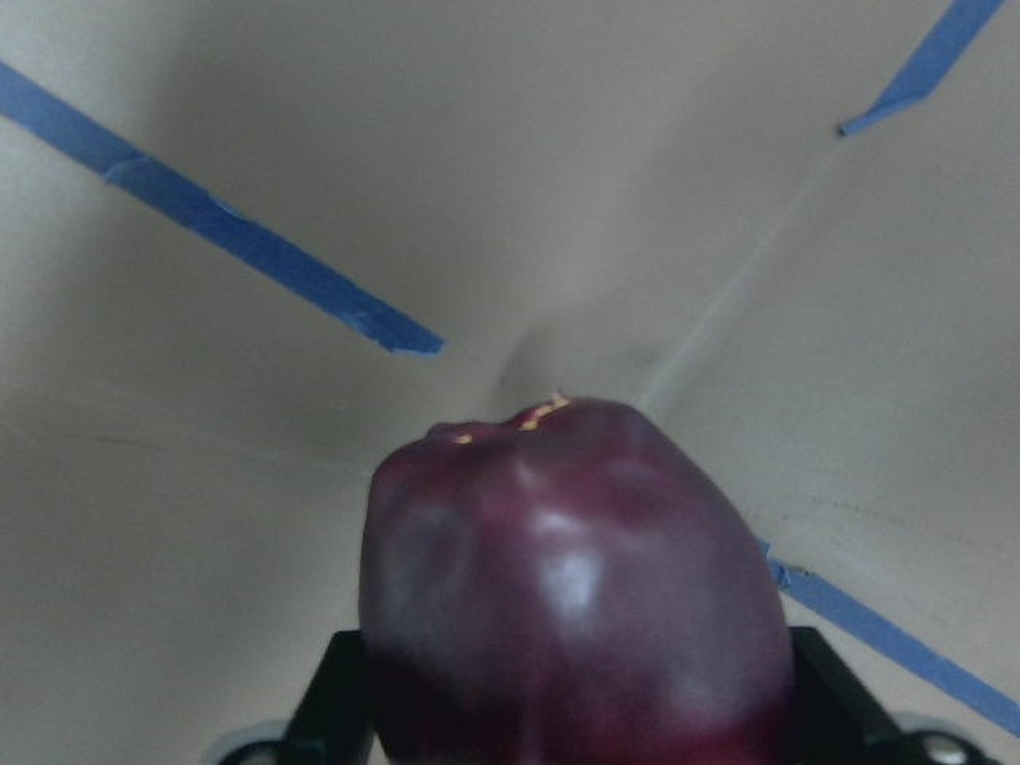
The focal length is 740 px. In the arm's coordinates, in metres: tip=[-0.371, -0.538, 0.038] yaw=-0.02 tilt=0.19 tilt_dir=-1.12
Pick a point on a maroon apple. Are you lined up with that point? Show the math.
Maroon apple: at (571, 598)
Spot straight below the gripper: (571, 650)
Offset right in the picture ≈ -0.002 m
Offset up in the picture ≈ 0.021 m
Picture right, in the arm's axes = (cos(yaw), sin(yaw)) = (cos(-0.02), sin(-0.02)) = (1.000, -0.020)
Picture up, in the arm's axes = (-sin(yaw), cos(yaw)) = (0.020, 1.000)
Move = offset right × picture right + offset up × picture up = -0.002 × (1.000, -0.020) + 0.021 × (0.020, 1.000) = (-0.002, 0.021) m
New position = tip + move = (-0.371, -0.538) + (-0.002, 0.021) = (-0.373, -0.517) m
Length of the move = √((-0.002)² + 0.021²) = 0.021 m
Lined up (within 0.02 m)? 0.021 ≥ 0.02, so no
